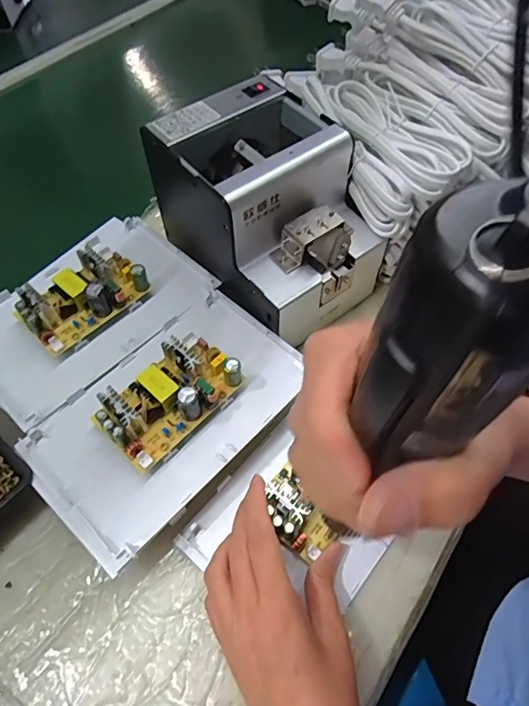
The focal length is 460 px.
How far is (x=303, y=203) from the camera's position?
15.28 inches

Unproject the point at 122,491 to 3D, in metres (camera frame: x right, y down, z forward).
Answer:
(-0.096, 0.094, 0.314)

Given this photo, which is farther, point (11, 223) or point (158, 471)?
point (11, 223)

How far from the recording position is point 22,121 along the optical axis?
1.023m

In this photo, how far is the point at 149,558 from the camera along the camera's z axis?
0.331 m

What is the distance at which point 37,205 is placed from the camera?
3.857ft

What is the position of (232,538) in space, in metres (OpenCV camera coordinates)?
(-0.021, 0.120, 0.299)

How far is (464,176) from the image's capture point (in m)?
0.374

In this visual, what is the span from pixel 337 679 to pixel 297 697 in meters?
0.025

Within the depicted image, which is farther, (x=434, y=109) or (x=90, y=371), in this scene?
(x=434, y=109)

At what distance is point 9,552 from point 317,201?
36.3cm

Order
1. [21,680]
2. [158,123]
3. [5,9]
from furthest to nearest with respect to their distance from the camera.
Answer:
[5,9]
[158,123]
[21,680]

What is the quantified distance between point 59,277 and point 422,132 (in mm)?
323

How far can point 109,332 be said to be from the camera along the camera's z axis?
1.261ft

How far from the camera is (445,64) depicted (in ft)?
1.316

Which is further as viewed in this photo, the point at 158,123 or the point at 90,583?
the point at 158,123

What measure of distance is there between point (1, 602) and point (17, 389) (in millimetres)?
147

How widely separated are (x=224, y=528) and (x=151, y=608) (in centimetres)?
7.0

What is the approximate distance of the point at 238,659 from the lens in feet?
0.870

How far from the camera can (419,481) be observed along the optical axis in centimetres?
13.2

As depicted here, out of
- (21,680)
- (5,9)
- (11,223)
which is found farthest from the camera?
(11,223)

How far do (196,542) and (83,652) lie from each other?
0.095 metres

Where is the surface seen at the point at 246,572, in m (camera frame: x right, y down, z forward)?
(-0.011, 0.133, 0.280)
